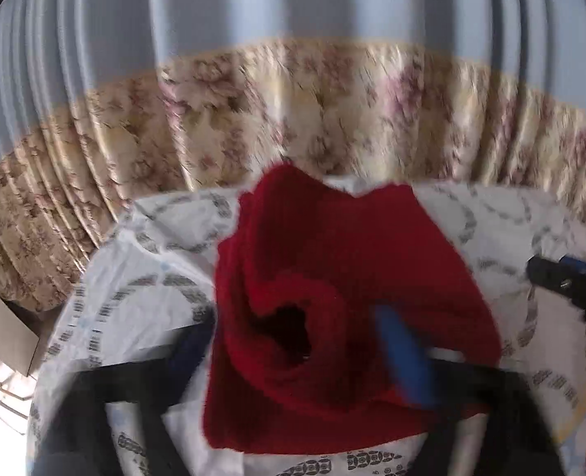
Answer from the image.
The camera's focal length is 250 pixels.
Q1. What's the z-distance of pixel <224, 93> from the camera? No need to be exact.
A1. 49 cm.

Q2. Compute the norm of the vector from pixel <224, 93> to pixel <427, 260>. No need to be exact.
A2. 53 cm.

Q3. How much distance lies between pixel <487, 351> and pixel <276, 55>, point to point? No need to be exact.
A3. 49 cm.

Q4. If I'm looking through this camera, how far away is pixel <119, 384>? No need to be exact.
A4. 5 cm.

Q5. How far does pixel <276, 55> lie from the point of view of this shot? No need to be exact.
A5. 36 cm.

